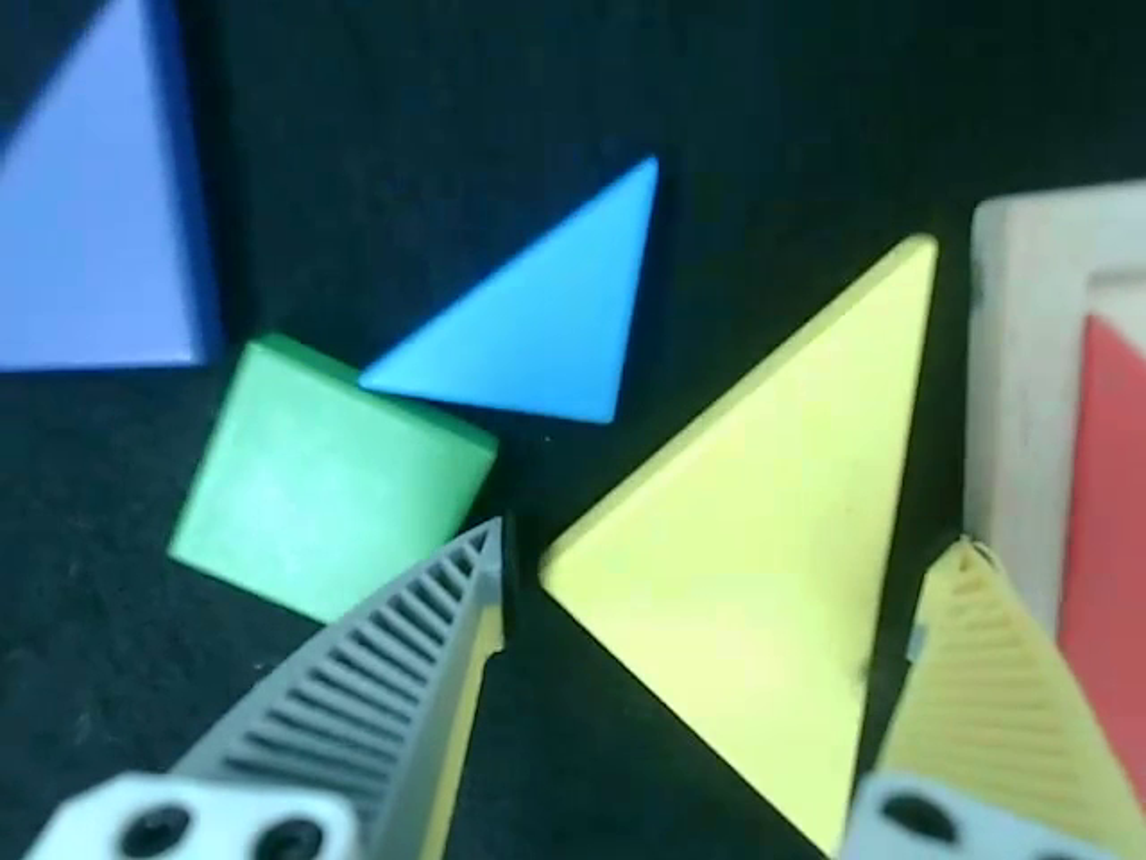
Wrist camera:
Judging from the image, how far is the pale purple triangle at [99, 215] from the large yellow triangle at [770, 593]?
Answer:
Roughly 9.9 centimeters.
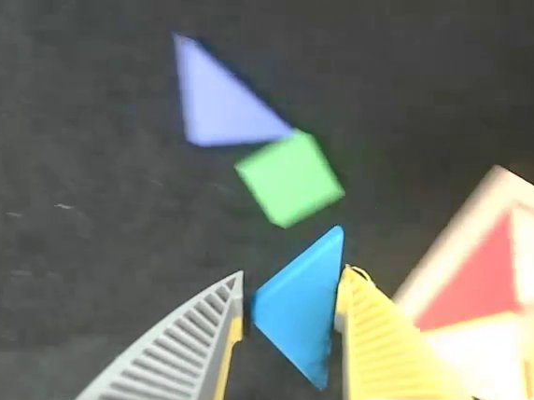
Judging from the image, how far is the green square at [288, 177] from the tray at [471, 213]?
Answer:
Roughly 9.5 centimeters.
